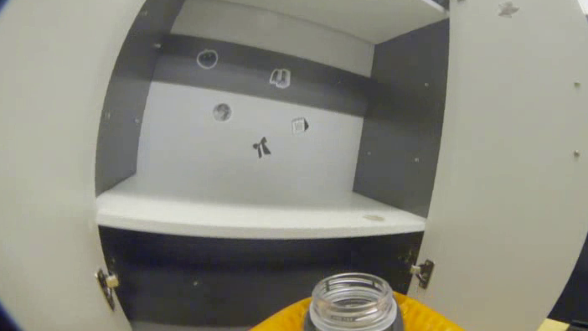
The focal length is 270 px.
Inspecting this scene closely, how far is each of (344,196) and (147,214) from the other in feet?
1.388

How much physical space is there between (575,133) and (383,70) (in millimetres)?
487

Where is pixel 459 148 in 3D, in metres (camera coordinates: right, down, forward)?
(0.260, -0.030, 0.364)

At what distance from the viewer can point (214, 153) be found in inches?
21.88

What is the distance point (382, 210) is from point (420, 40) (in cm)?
42.1

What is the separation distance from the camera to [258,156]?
586 mm

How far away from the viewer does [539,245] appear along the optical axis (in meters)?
0.213

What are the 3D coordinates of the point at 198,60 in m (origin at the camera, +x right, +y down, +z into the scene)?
(-0.216, -0.247, 0.510)

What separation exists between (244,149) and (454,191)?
16.72 inches

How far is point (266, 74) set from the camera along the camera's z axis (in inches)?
22.18

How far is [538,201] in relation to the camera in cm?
22.8

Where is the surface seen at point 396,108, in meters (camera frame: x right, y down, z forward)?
(0.220, -0.142, 0.539)

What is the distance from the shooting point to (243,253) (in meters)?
0.547

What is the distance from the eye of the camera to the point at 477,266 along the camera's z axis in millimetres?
299

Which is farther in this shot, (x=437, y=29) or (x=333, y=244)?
(x=333, y=244)

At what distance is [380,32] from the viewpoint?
0.558m

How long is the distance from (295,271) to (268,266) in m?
0.060

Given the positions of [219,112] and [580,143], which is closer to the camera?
[580,143]

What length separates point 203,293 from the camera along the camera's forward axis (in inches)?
15.90

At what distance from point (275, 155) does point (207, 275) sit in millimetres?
325

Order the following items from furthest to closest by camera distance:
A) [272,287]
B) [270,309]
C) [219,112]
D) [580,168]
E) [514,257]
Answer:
1. [219,112]
2. [272,287]
3. [270,309]
4. [514,257]
5. [580,168]

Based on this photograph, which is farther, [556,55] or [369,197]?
[369,197]

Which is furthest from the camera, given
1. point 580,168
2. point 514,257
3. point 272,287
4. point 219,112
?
point 219,112
